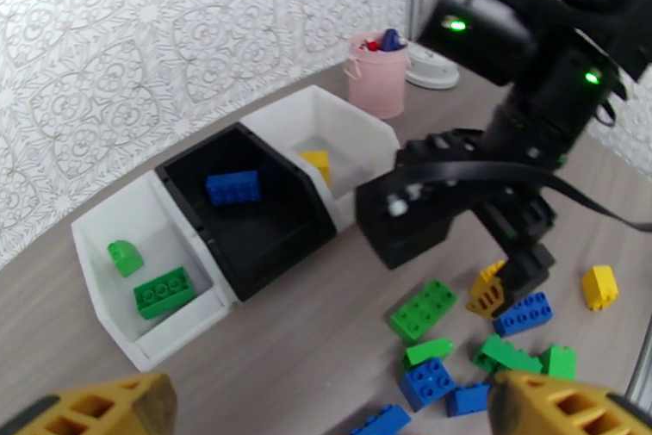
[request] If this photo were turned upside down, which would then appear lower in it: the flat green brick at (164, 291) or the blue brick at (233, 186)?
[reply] the blue brick
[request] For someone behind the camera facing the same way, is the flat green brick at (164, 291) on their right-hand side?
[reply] no
